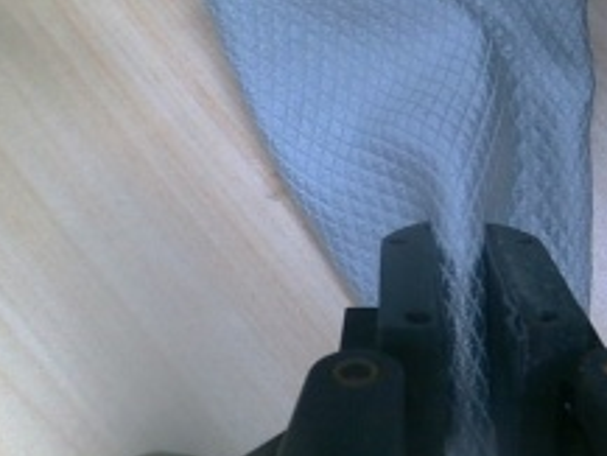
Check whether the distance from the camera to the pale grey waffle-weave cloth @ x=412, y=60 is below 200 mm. Yes
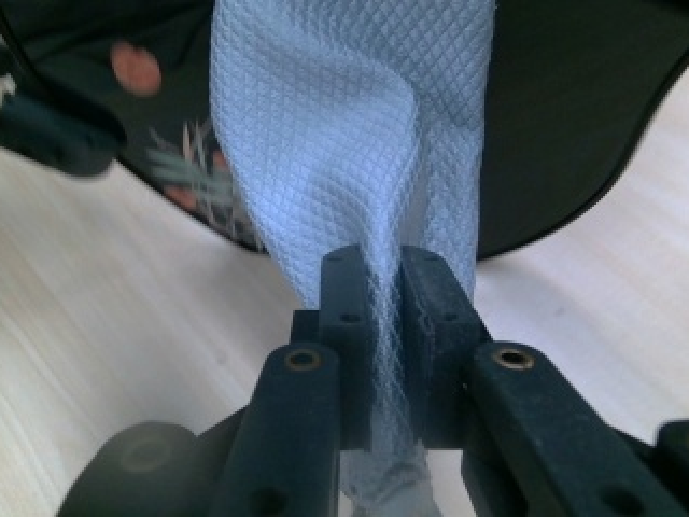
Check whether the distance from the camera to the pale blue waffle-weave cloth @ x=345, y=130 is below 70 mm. No
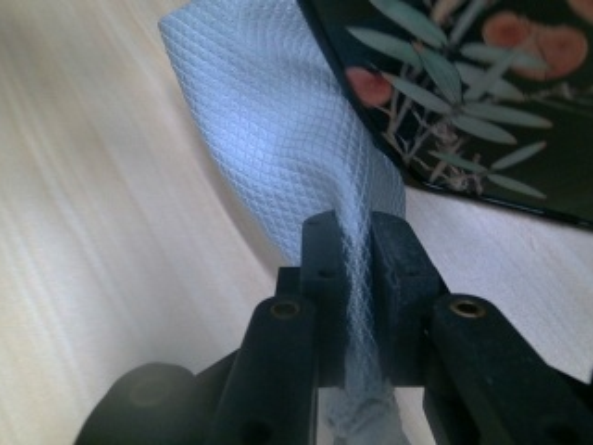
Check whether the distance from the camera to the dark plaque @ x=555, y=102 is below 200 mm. Yes
